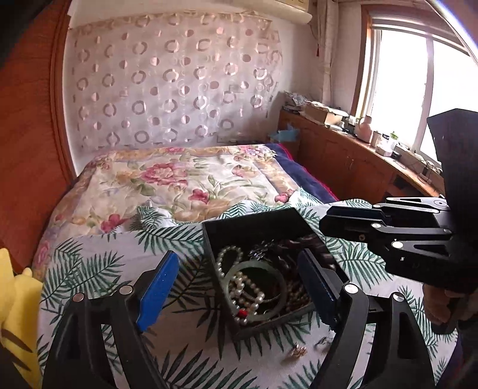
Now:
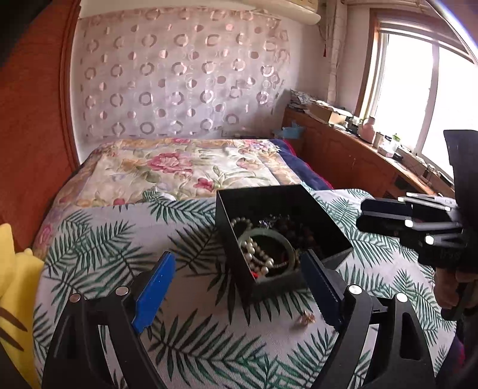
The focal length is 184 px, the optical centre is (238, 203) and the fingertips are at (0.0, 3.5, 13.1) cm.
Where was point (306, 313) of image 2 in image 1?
[298, 346]
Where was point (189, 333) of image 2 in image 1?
[181, 368]
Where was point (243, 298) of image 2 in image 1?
[232, 335]
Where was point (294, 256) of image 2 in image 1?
[286, 290]
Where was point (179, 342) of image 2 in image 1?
[171, 376]
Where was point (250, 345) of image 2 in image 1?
[240, 379]
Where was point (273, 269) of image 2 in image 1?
[264, 303]
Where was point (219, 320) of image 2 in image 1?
[209, 356]
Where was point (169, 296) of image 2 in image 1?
[159, 332]
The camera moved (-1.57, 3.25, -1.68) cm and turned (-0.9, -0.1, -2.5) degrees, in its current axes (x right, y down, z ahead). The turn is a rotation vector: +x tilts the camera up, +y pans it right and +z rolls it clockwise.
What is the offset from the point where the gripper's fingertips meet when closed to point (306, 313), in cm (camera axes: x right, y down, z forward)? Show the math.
Same point in image 1: (298, 346)
Lens distortion: too large to triangulate
Estimated depth ≈ 16.4 cm
Right of the camera ≈ 7.4 cm
Down from the camera ≈ 11.8 cm
Offset = (right, down, depth) - fingertips = (7.4, 11.8, 16.4) - (0.0, 3.5, 13.1) = (7.4, 8.3, 3.3) cm
Would closing now pinch that exact spot? no
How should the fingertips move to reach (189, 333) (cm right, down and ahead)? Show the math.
Same point in image 1: (181, 368)
Lens distortion: too large to triangulate
Estimated depth ≈ 13.6 cm
Right of the camera ≈ -4.6 cm
Down from the camera ≈ 12.1 cm
Offset = (right, down, depth) - fingertips = (-4.6, 12.1, 13.6) - (0.0, 3.5, 13.1) = (-4.6, 8.6, 0.5) cm
Would closing now pinch that exact spot? no
